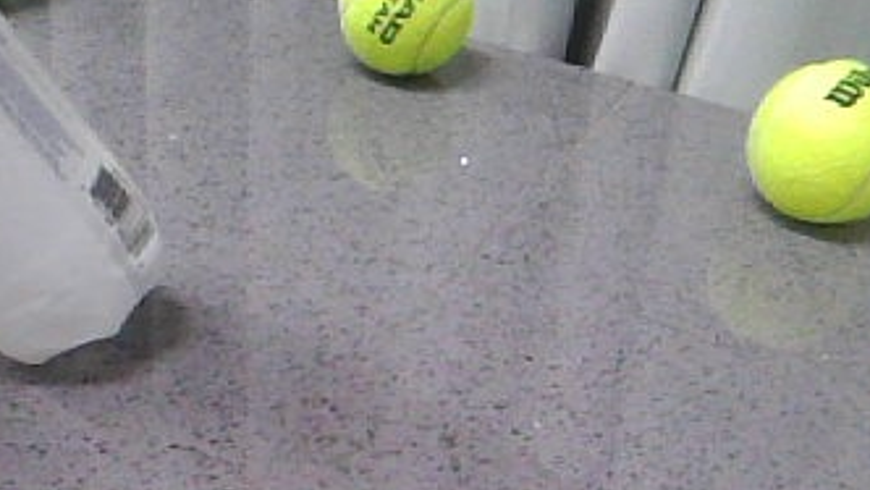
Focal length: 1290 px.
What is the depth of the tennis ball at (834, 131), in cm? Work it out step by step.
Actual span ~ 6.5 cm
Opposite edges: (834, 61), (834, 221)
Span in pixels = 221 - 61 = 160 px
Distance from the camera = focal length * actual span / span in pixels = 1290 * 6.5 / 160 = 52.4 cm
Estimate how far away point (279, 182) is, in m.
0.552
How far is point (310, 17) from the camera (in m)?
0.699
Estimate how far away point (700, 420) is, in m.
0.444
